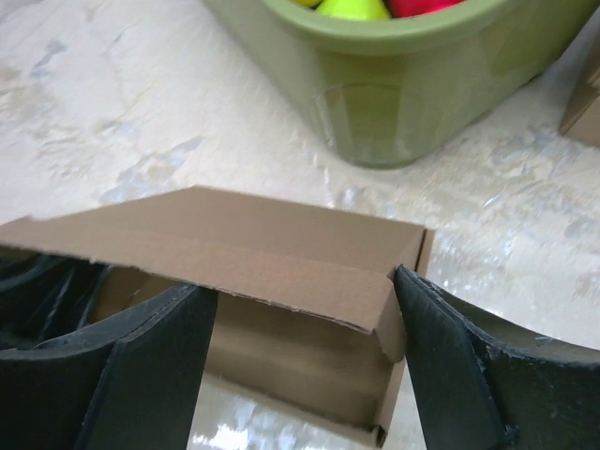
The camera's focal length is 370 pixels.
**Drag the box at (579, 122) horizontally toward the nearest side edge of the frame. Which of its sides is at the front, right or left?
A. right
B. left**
A

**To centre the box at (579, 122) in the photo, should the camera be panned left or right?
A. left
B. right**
B

